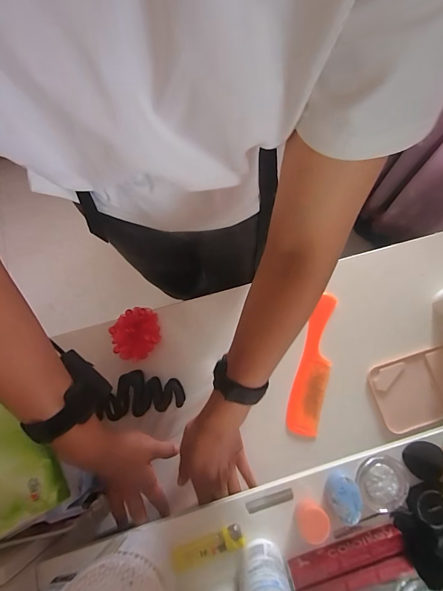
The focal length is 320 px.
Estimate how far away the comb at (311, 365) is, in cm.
49.9
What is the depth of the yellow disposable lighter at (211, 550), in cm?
37.5
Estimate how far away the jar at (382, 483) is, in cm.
39.7
